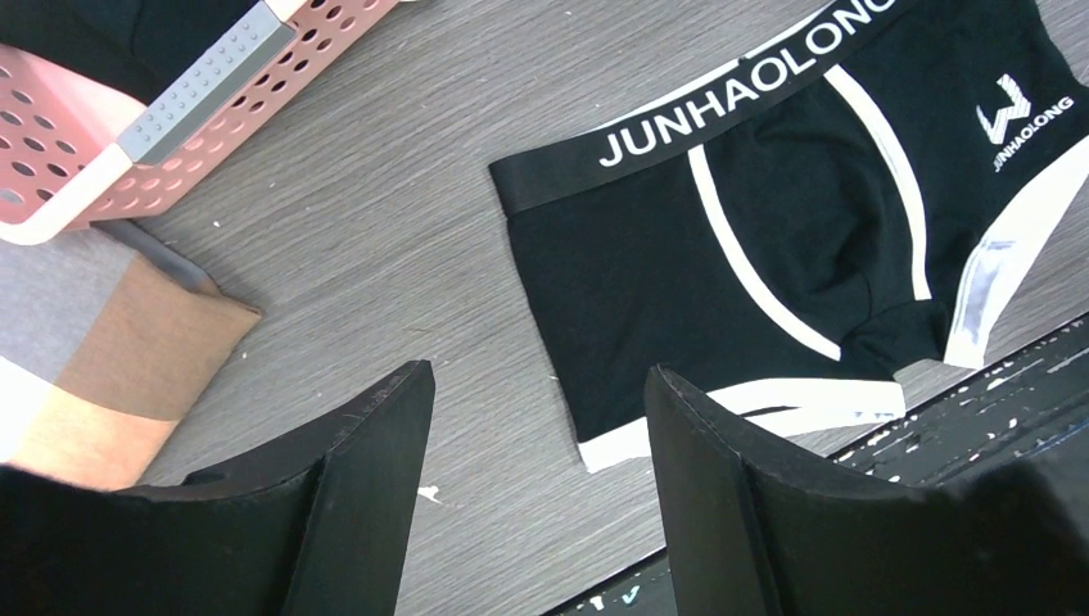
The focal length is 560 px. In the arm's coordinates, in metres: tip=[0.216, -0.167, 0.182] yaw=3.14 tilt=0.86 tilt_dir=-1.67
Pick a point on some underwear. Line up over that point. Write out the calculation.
Underwear: at (781, 236)
Spot straight below the gripper: (508, 338)
Error right in the picture ≈ 0.158 m
Error up in the picture ≈ 0.058 m
Picture right, in the arm's axes = (cos(yaw), sin(yaw)) = (cos(3.14), sin(3.14)) = (-1.000, 0.002)
Picture up, in the arm's axes = (-sin(yaw), cos(yaw)) = (-0.002, -1.000)
Move = error right × picture right + error up × picture up = 0.158 × (-1.000, 0.002) + 0.058 × (-0.002, -1.000) = (-0.158, -0.058) m
Goal = tip + move = (0.216, -0.167) + (-0.158, -0.058) = (0.058, -0.225) m
Length of the move = √((-0.158)² + (-0.058)²) = 0.168 m
Lined up already (within 0.02 m)? 0.168 ≥ 0.02, so no
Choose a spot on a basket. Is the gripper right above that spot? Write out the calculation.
Basket: at (107, 157)
Spot straight below the gripper: (508, 338)
Error right in the picture ≈ -0.156 m
Error up in the picture ≈ 0.077 m
Picture right, in the arm's axes = (cos(yaw), sin(yaw)) = (cos(3.14), sin(3.14)) = (-1.000, 0.002)
Picture up, in the arm's axes = (-sin(yaw), cos(yaw)) = (-0.002, -1.000)
Move = error right × picture right + error up × picture up = -0.156 × (-1.000, 0.002) + 0.077 × (-0.002, -1.000) = (0.156, -0.077) m
Goal = tip + move = (0.216, -0.167) + (0.156, -0.077) = (0.372, -0.244) m
Length of the move = √(0.156² + (-0.077)²) = 0.174 m
Lined up (within 0.02 m)? 0.174 ≥ 0.02, so no
